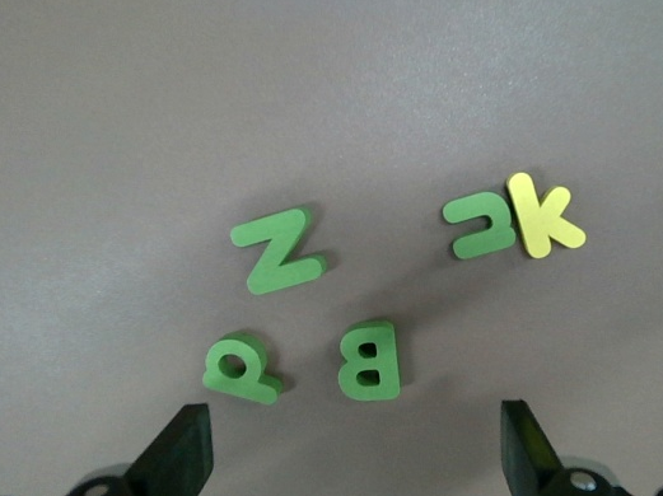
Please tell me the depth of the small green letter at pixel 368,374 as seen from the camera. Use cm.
20.5 centimetres.

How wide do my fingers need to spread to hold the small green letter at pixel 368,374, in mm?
21 millimetres.

